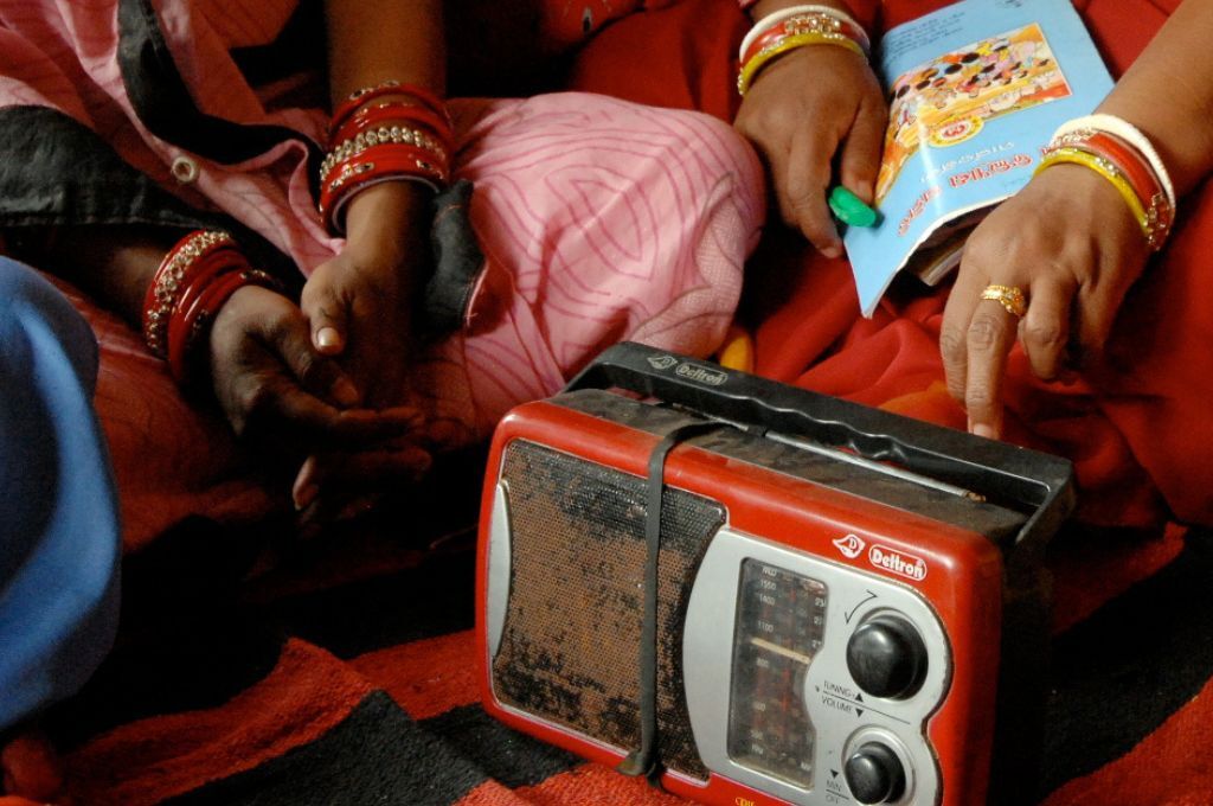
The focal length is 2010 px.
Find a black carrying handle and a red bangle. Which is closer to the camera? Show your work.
Black carrying handle: pixel (846, 429), depth ≈ 82.4 cm
Red bangle: pixel (804, 29), depth ≈ 112.6 cm
Compare the depths: 82.4 < 112.6
Answer: black carrying handle
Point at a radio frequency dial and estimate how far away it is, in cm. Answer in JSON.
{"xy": [887, 657], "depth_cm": 76.1}
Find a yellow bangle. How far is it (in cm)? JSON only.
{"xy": [788, 46], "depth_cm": 112.5}
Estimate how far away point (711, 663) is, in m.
0.81
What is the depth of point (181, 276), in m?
0.98
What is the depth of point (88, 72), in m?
1.04
